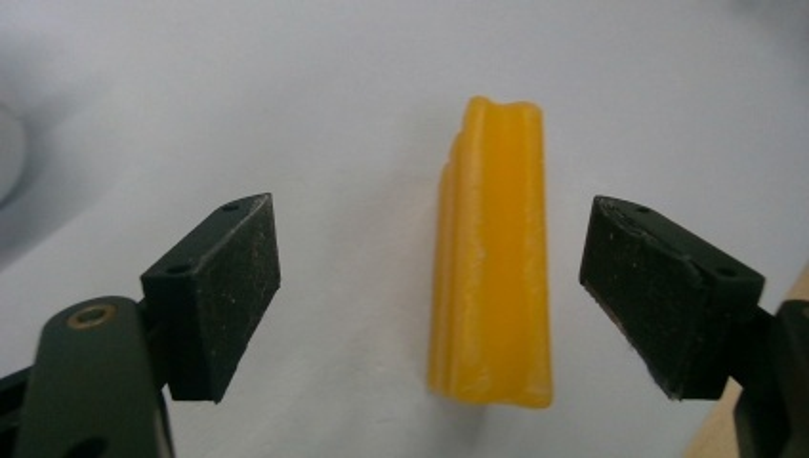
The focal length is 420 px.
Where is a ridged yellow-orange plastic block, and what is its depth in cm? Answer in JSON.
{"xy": [489, 352], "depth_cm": 13.3}
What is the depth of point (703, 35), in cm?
26.5
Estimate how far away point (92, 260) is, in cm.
19.3
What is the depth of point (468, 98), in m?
0.238
